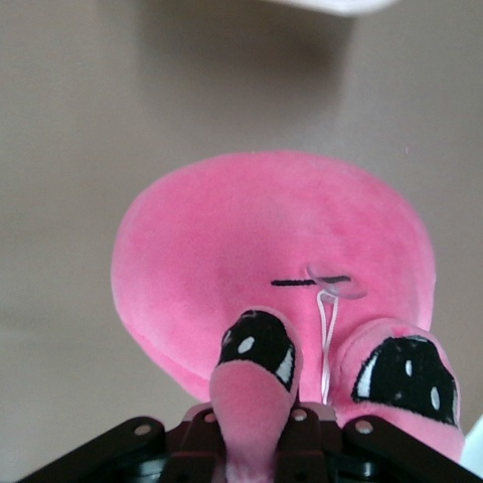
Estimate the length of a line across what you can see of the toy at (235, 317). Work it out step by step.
Real size: about 17.5 cm
Edges: (128, 330), (431, 296)
Size in the image = sqrt((431 - 128)^2 + (330 - 296)^2) = 305 px
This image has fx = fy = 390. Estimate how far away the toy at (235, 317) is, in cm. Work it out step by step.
Distance = focal length * real size / size in the image = 390 * 17.5 / 305 = 22.4 cm
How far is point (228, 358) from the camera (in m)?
0.141
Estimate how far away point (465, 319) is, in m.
0.631
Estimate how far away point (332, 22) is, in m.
0.388
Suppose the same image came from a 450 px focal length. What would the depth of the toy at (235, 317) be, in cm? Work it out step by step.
Distance = focal length * real size / size in the image = 450 * 17.5 / 305 = 25.8 cm
